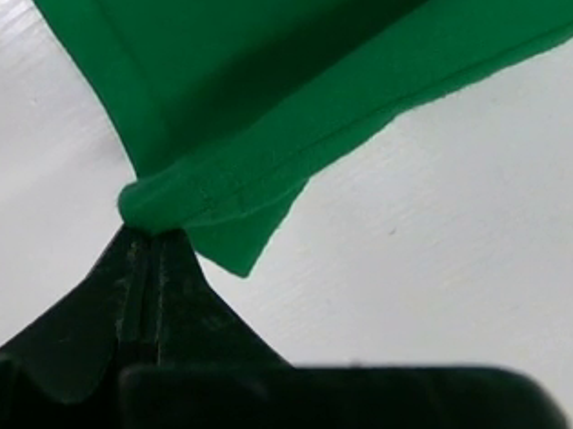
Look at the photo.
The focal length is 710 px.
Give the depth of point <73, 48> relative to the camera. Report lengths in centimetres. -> Looks like 24 centimetres.
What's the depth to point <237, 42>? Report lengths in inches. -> 10 inches from the camera.
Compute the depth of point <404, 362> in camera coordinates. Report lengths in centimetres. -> Somewhere near 31 centimetres.
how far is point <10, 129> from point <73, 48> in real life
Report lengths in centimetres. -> That's roughly 4 centimetres.
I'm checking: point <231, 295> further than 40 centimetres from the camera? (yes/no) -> no
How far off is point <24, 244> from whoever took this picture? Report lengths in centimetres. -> It's 28 centimetres away.
